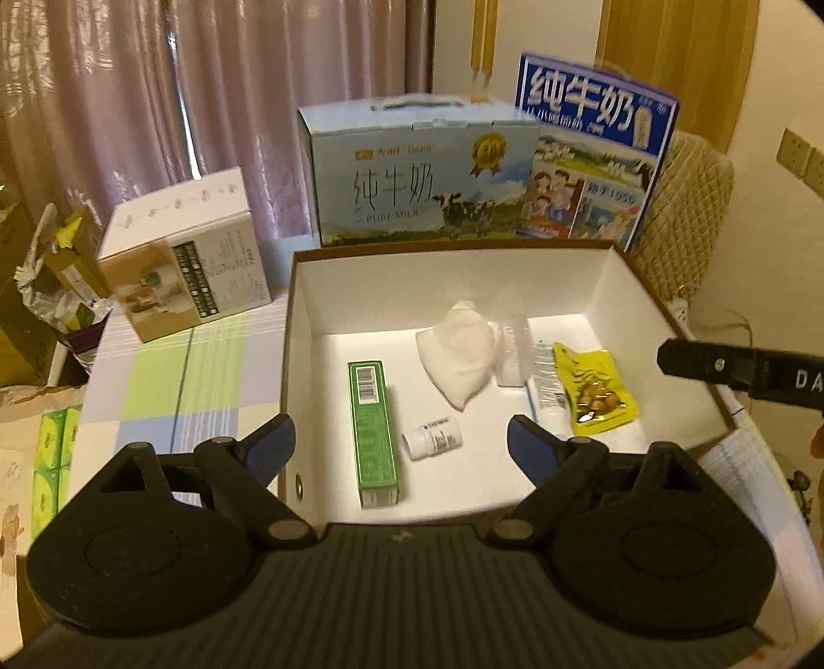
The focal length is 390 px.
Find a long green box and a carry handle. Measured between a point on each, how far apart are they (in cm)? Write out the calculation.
Long green box: pixel (374, 433), depth ≈ 28.5 cm
Carry handle: pixel (417, 103), depth ≈ 40.9 cm
Offset across the image ≈ 35.3 cm
Depth offset = 40.9 − 28.5 = 12.4 cm
Straight-line distance = √(offset across the image² + depth offset²) = √(35.3² + 12.4²) = 37.4 cm
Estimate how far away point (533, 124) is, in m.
0.398
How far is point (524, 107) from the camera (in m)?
0.437
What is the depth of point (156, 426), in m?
0.329
